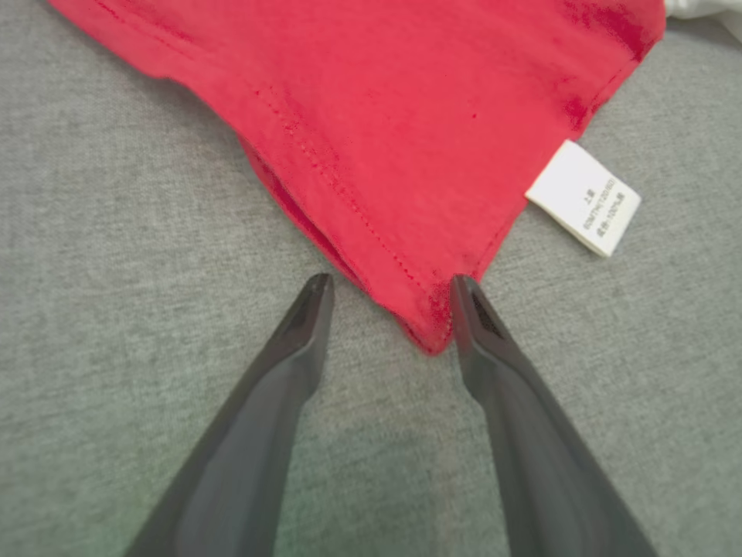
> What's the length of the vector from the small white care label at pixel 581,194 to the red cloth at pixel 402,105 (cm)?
About 6.3cm
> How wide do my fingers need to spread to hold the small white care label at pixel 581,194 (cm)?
About 3.2cm
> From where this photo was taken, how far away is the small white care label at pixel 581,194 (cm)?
About 11.8cm
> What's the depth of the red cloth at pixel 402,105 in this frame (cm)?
About 12.0cm
